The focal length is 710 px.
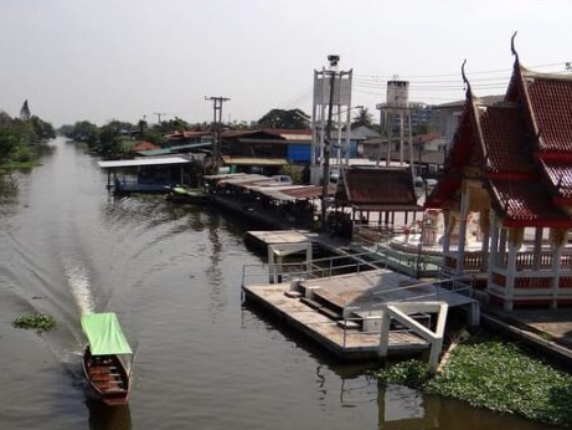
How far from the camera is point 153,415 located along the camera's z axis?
15644 mm

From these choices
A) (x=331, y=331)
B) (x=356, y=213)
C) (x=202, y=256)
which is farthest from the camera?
(x=356, y=213)

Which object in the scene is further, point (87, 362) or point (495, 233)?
point (495, 233)

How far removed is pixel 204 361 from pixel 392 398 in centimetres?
548

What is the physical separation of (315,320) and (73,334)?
745cm

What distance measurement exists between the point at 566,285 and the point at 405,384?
7599 millimetres

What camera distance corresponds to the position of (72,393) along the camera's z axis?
16826mm

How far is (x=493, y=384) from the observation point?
17.0 meters

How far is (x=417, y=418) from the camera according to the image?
1600cm

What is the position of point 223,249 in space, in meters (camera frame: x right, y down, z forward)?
(-3.52, 1.95, 40.51)

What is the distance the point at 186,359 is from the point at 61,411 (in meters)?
4.58

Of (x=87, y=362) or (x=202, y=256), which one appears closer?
(x=87, y=362)

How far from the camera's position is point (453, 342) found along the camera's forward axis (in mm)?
20101

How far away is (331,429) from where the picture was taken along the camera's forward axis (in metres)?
15.3

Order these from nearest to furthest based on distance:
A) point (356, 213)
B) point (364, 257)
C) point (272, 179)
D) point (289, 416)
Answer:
point (289, 416) → point (364, 257) → point (356, 213) → point (272, 179)

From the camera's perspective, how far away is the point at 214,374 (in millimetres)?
18515

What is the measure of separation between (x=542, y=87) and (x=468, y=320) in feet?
26.4

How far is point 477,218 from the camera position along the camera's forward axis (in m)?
38.1

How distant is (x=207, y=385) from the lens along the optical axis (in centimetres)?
1767

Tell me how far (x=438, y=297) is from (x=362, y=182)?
15419 millimetres

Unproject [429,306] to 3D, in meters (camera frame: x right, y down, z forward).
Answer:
(4.14, 2.63, 20.39)

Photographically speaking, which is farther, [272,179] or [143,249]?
[272,179]

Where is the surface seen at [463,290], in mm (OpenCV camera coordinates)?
(5800, 2460, 23194)
